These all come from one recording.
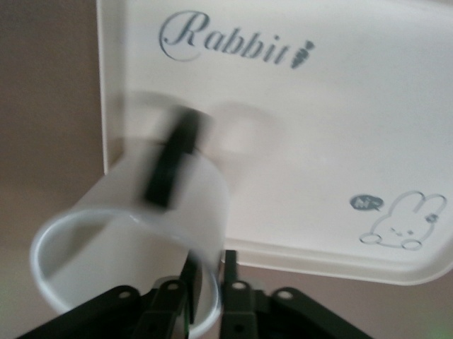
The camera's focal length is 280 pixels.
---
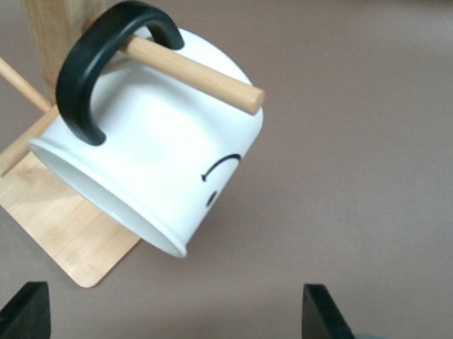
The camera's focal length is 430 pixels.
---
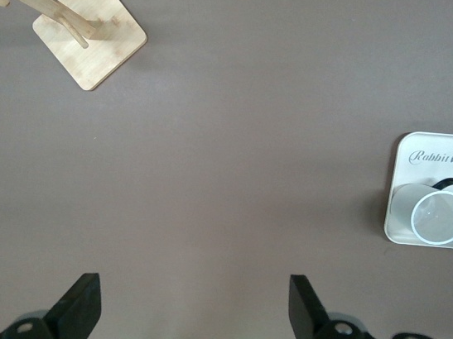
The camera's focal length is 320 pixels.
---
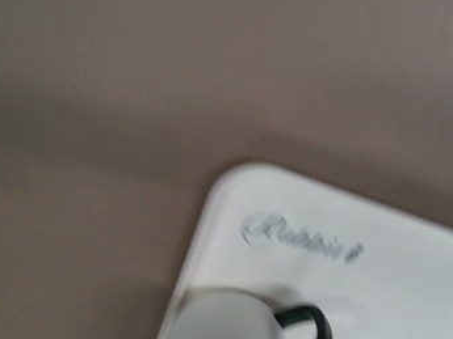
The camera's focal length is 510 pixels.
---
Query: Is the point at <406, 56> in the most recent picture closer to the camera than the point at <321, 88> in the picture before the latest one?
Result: yes
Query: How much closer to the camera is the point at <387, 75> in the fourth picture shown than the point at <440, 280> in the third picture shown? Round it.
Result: 34 cm
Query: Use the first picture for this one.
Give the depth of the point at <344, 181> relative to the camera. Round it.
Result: 21 cm
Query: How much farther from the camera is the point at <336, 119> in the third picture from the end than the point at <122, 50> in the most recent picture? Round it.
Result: 24 cm
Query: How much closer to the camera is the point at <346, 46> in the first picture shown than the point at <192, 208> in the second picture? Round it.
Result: 4 cm
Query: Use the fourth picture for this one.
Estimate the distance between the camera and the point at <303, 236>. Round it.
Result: 35 cm
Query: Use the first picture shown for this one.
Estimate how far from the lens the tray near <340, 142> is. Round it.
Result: 19 cm
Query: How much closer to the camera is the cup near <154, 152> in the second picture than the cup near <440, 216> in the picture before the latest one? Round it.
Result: 41 cm
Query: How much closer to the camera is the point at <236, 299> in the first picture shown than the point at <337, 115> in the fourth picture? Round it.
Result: 22 cm
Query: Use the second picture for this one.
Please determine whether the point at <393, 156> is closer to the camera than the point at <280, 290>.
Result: no
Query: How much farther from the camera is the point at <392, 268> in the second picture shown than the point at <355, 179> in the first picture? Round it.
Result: 31 cm
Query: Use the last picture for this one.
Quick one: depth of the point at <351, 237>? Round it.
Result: 35 cm
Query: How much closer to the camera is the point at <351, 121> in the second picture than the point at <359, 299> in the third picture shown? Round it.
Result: 11 cm
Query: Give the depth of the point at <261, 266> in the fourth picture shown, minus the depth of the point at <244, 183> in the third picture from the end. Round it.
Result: -14 cm
